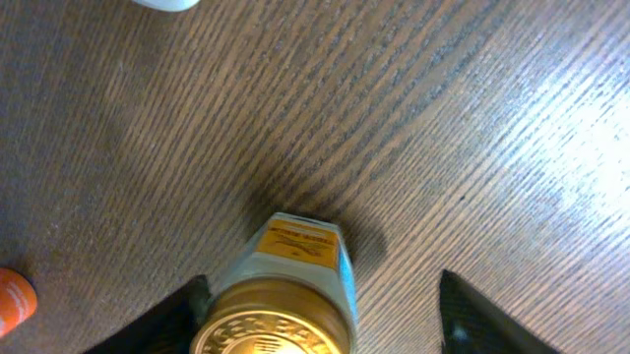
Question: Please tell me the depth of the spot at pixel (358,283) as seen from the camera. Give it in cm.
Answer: 12.6 cm

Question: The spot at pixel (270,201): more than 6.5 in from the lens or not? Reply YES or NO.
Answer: NO

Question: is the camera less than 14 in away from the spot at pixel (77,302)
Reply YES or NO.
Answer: YES

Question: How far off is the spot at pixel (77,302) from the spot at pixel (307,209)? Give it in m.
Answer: 0.116 m

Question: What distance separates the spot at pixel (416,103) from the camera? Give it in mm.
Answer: 104 mm

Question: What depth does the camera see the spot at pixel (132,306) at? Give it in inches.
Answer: 5.5 in

